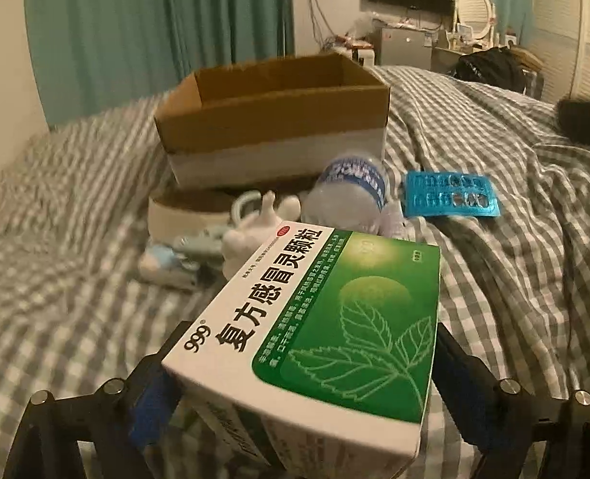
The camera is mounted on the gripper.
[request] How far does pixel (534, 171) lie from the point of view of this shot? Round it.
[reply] About 27 cm
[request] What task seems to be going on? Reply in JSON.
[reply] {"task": "picking up or moving a medicine box"}
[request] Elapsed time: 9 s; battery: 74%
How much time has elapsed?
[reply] 9 seconds have elapsed.
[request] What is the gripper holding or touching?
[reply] The gripper is holding a green and white box with Chinese writing and a leaf picture.
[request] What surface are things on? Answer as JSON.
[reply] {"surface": "bed with a checked cover"}
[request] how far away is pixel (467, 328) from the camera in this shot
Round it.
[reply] About 17 cm
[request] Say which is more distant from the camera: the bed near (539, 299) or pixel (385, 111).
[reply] Pixel (385, 111)
